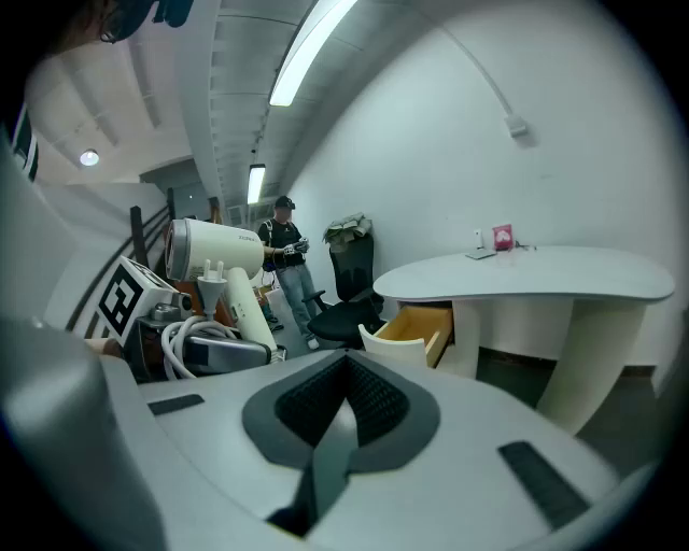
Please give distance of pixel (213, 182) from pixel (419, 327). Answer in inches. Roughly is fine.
119
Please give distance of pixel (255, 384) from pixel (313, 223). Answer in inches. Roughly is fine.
94
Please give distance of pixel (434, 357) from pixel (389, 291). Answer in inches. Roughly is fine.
11
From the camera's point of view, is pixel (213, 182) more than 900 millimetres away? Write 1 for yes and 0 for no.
1
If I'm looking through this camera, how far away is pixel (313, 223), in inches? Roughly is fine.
90
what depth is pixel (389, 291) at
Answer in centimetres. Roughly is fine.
63
